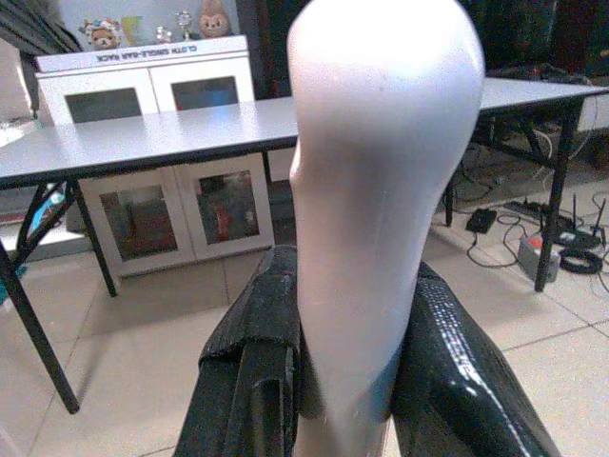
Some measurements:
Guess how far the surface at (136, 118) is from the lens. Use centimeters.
The camera is 122.8 centimeters from the surface at (136, 118).
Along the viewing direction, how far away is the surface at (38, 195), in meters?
About 0.993 meters.
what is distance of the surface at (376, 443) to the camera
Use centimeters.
9.9 centimeters, roughly.
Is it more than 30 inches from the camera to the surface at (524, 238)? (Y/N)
Y
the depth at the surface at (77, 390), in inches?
Looks like 41.9 inches.
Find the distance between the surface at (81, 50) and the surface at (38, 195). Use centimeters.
It's about 72.1 centimeters.
